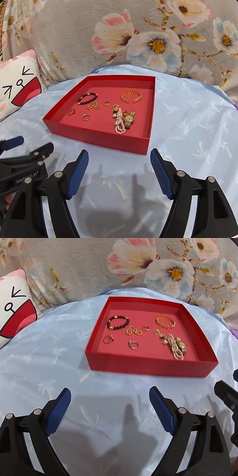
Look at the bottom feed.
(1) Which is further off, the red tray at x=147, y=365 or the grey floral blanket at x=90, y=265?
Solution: grey floral blanket
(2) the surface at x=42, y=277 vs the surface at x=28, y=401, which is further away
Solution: surface at x=42, y=277
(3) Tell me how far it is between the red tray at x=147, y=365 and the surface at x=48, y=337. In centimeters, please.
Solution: 27.2
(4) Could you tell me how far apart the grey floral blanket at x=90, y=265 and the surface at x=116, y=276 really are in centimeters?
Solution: 10.6
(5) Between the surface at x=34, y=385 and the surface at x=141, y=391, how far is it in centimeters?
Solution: 19.1
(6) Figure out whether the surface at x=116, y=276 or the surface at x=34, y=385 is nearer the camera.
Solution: surface at x=34, y=385
